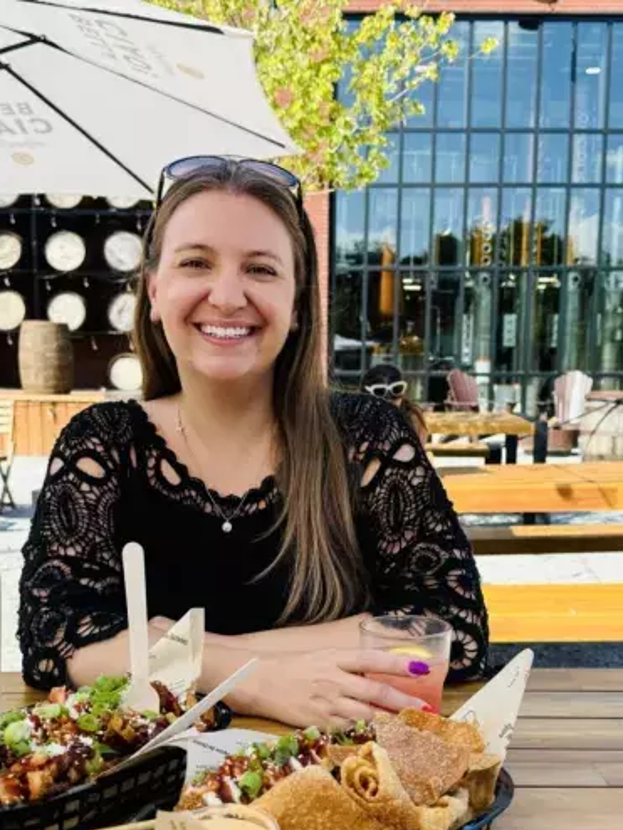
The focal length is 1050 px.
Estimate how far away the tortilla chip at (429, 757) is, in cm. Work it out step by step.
Edge pixels: (382, 716), (435, 802)
Actual span: about 9.7 cm
Span in the image = sqrt((435 - 382)^2 + (802 - 716)^2) = 101 px
Depth = focal length * actual span / span in the image = 1050 * 9.7 / 101 = 100.8 cm
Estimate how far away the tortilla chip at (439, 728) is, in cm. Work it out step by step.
Edge pixels: (399, 714), (484, 744)
Actual span: about 9.2 cm
Span in the image = sqrt((484 - 399)^2 + (744 - 714)^2) = 90 px
Depth = focal length * actual span / span in the image = 1050 * 9.2 / 90 = 107.3 cm
